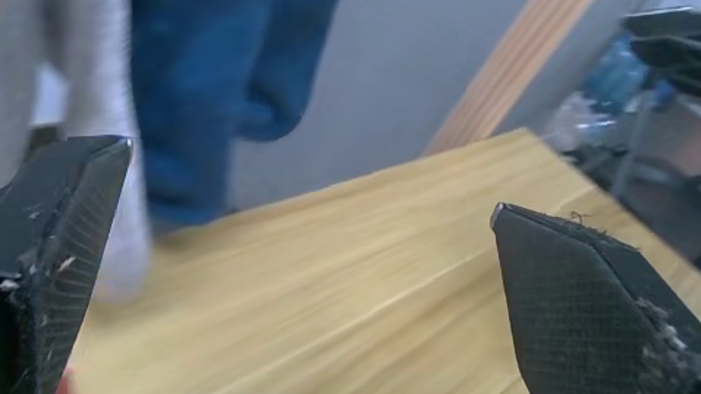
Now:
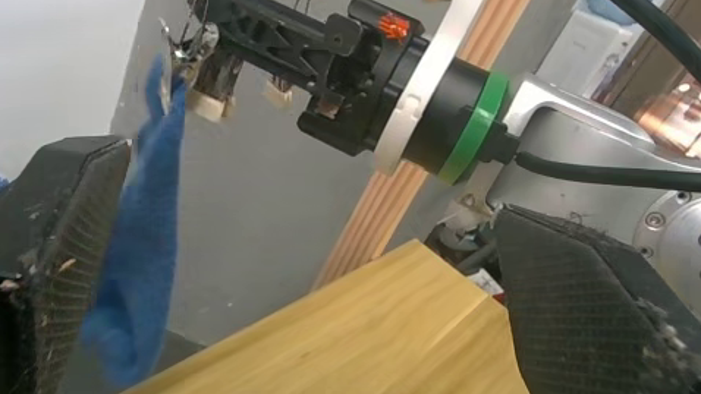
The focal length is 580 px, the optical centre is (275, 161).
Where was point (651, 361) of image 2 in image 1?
on the gripper
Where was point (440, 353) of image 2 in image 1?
hidden
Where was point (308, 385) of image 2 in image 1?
[415, 235]
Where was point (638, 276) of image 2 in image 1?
on the gripper
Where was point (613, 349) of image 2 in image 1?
on the gripper
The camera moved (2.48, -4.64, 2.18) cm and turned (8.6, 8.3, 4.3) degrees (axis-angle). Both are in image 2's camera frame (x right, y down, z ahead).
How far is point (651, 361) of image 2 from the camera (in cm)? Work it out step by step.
In image 1: it moves with the camera, so can't triangulate
Depth ≈ 6.7 cm
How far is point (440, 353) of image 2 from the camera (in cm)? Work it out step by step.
In image 1: hidden, so can't triangulate
Depth ≈ 47.7 cm
